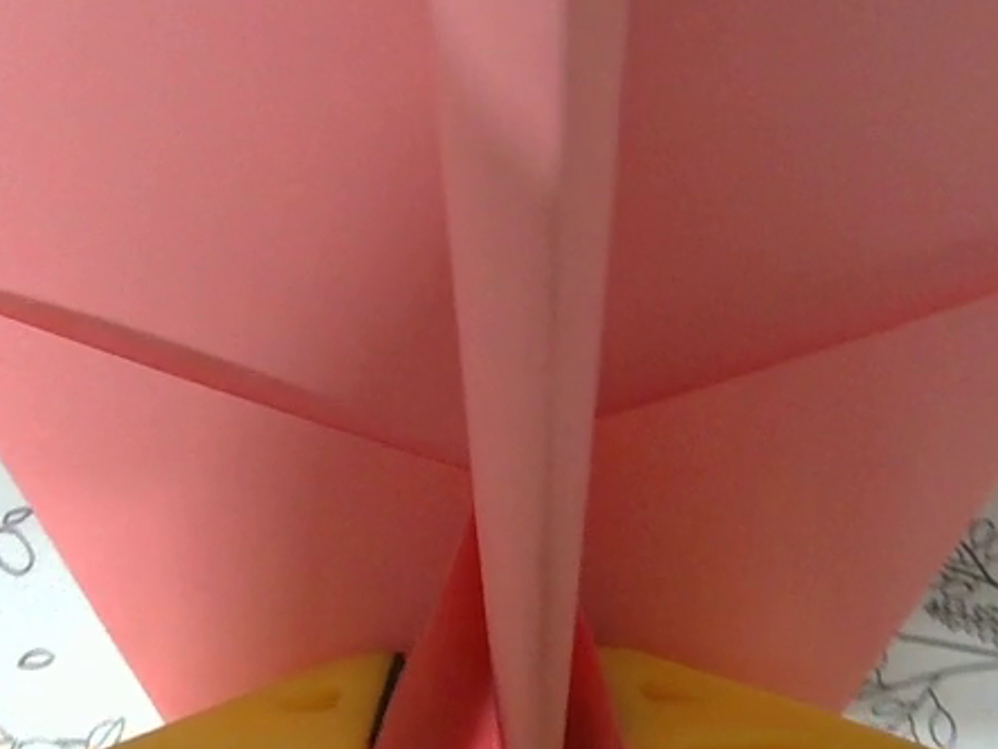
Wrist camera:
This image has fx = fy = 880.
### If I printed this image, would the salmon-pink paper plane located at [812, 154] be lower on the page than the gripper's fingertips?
No.

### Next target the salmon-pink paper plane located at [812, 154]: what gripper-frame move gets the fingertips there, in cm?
Right by 3.1 cm, up by 5.4 cm and forward by 1.5 cm.

